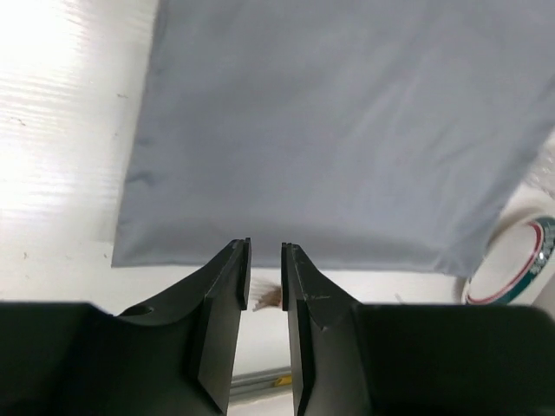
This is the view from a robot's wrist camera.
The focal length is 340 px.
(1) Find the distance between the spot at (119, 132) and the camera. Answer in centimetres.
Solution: 22.9
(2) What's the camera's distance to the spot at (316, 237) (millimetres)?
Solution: 343
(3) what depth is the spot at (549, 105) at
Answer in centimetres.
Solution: 39.7
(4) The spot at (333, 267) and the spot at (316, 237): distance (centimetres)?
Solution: 4.7
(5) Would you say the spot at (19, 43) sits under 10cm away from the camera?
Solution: Nope
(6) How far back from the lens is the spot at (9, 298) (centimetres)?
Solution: 25.2
